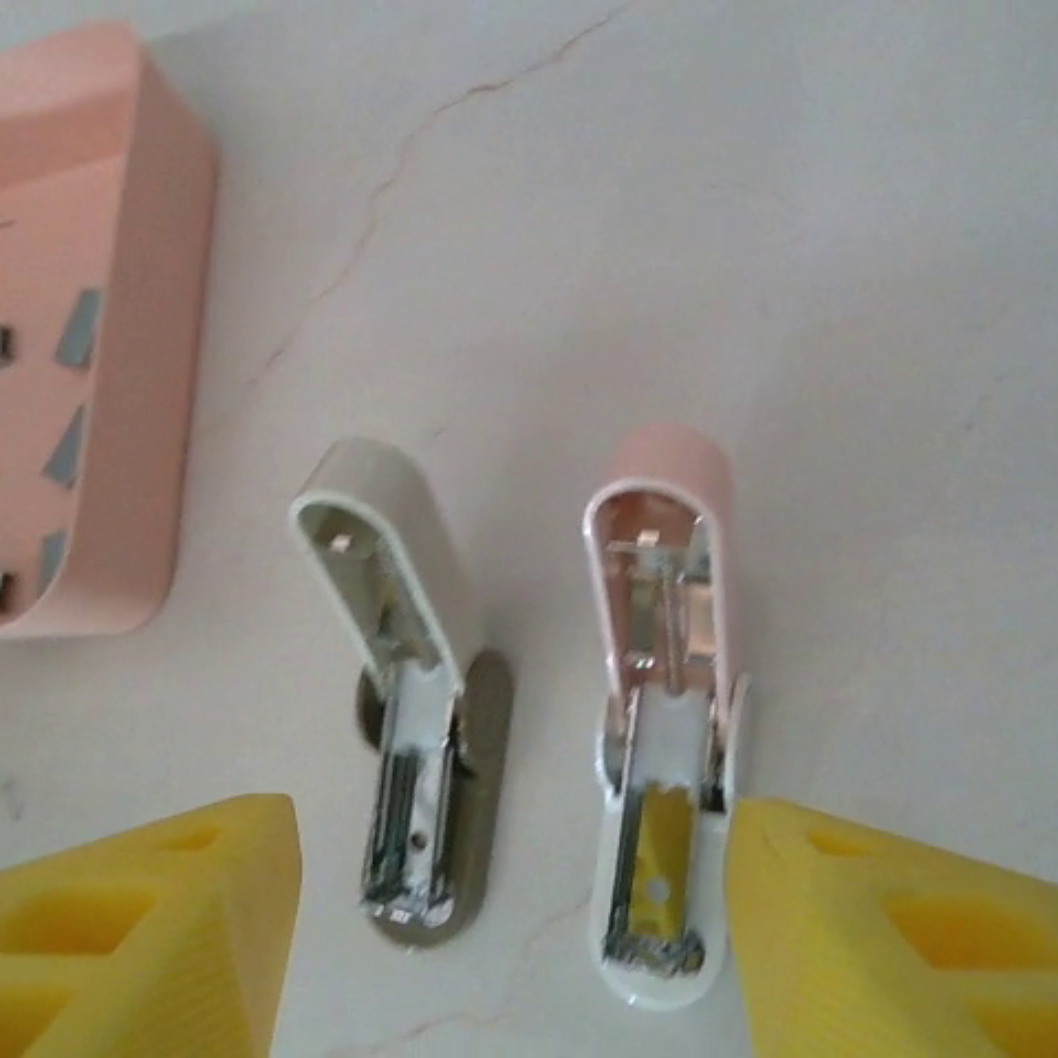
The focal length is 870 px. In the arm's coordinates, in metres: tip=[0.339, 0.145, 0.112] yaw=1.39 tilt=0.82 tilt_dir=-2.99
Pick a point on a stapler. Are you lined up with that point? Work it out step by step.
Stapler: at (664, 580)
Going straight down, the gripper lands at: (649, 818)
Offset right in the image ≈ 0.010 m
Offset up in the image ≈ 0.039 m
Image right, in the arm's axes = (cos(yaw), sin(yaw)) = (cos(1.39), sin(1.39)) = (0.180, 0.984)
Image up, in the arm's axes = (-sin(yaw), cos(yaw)) = (-0.984, 0.180)
Move = offset right × image right + offset up × image up = 0.010 × (0.180, 0.984) + 0.039 × (-0.984, 0.180) = (-0.037, 0.017) m
Target = tip + move = (0.339, 0.145) + (-0.037, 0.017) = (0.302, 0.162) m
Length of the move = √((-0.037)² + 0.017²) = 0.041 m
Lined up (within 0.02 m)? 0.041 ≥ 0.02, so no
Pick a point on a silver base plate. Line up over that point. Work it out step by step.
Silver base plate: at (422, 728)
Going straight down, the gripper lands at: (649, 818)
Offset right in the image ≈ -0.047 m
Offset up in the image ≈ 0.018 m
Image right, in the arm's axes = (cos(yaw), sin(yaw)) = (cos(1.39), sin(1.39)) = (0.180, 0.984)
Image up, in the arm's axes = (-sin(yaw), cos(yaw)) = (-0.984, 0.180)
Move = offset right × image right + offset up × image up = -0.047 × (0.180, 0.984) + 0.018 × (-0.984, 0.180) = (-0.026, -0.043) m
Target = tip + move = (0.339, 0.145) + (-0.026, -0.043) = (0.313, 0.102) m
Length of the move = √((-0.026)² + (-0.043)²) = 0.050 m
Lined up already (within 0.02 m)? 0.050 ≥ 0.02, so no
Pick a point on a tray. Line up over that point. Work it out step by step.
Tray: at (175, 331)
Going straight down, the gripper lands at: (649, 818)
Offset right in the image ≈ -0.131 m
Offset up in the image ≈ 0.132 m
Image right, in the arm's axes = (cos(yaw), sin(yaw)) = (cos(1.39), sin(1.39)) = (0.180, 0.984)
Image up, in the arm's axes = (-sin(yaw), cos(yaw)) = (-0.984, 0.180)
Move = offset right × image right + offset up × image up = -0.131 × (0.180, 0.984) + 0.132 × (-0.984, 0.180) = (-0.153, -0.105) m
Target = tip + move = (0.339, 0.145) + (-0.153, -0.105) = (0.186, 0.040) m
Length of the move = √((-0.153)² + (-0.105)²) = 0.186 m
Lined up already (within 0.02 m)? 0.186 ≥ 0.02, so no
